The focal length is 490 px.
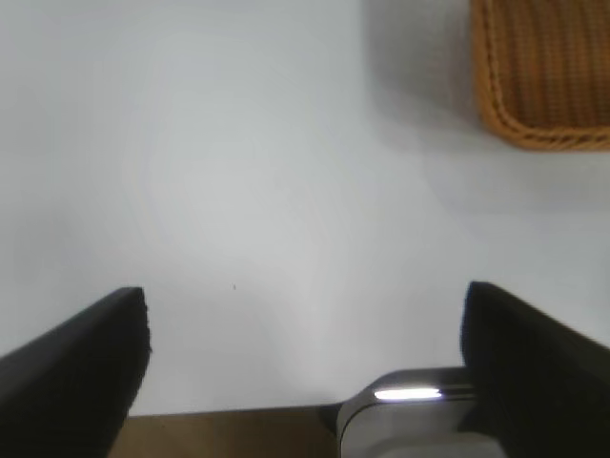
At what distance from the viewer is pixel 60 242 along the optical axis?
14.92 inches

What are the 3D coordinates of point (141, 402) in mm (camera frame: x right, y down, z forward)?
(-125, 137, 366)

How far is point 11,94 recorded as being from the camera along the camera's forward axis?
39.9cm

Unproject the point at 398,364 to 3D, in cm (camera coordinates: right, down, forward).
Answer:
(6.6, 11.1, 36.8)

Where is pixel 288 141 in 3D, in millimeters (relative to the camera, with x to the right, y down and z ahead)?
(-18, -60, 398)

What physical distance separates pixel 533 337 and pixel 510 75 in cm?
36.4

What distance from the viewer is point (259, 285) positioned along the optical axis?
0.376 metres

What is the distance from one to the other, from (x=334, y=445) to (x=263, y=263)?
5.62 inches

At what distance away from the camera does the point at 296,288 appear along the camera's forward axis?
0.377m

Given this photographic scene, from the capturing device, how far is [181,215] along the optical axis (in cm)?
38.4

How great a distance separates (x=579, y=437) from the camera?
7.7cm

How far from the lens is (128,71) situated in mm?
405

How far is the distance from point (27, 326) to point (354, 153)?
28.1 cm

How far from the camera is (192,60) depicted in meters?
0.408

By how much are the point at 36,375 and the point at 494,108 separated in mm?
306

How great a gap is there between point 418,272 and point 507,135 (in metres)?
0.122

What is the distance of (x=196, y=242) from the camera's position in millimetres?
381

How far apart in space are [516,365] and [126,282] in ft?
1.089
